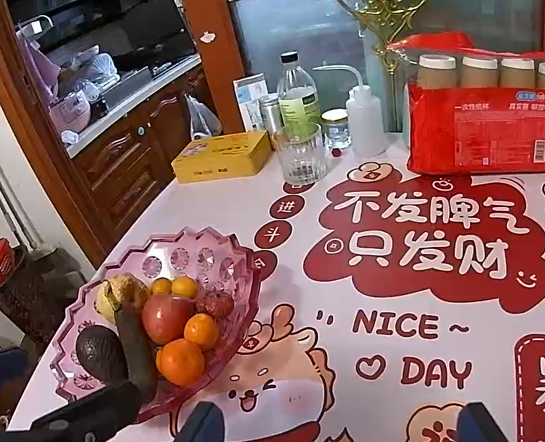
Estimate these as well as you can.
(1) Along the camera's viewing axis, how much farther is point (44, 306) than point (52, 394) in centimetres? Return JSON.
Solution: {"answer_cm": 88.2}
(2) Along the camera's viewing axis, how much farther is point (164, 92) than point (386, 242) in centimetres? Return JSON.
Solution: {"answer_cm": 134.9}
(3) Along the camera's viewing axis, how much farther is point (430, 100) than point (363, 316) in centimetres? Return JSON.
Solution: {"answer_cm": 11.4}
(4) If you stretched a string from point (44, 306) straight to point (386, 242), how long would it be in centimetres? Return JSON.
Solution: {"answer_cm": 137.3}
(5) What's the depth of point (496, 84) in this frame in centimetres? Return JSON.
Solution: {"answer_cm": 49.6}
